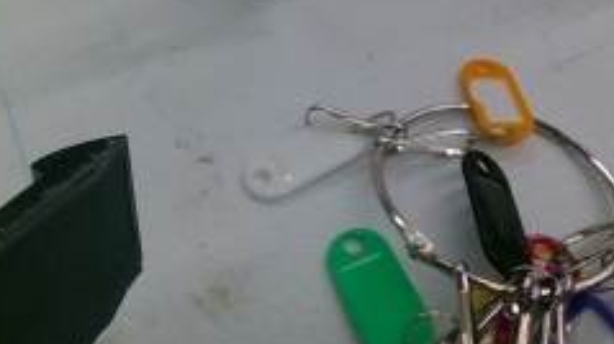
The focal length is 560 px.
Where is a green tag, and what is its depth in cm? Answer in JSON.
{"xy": [381, 304], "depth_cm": 17.4}
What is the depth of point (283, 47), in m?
0.252
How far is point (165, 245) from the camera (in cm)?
19.1
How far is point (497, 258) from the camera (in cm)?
16.7
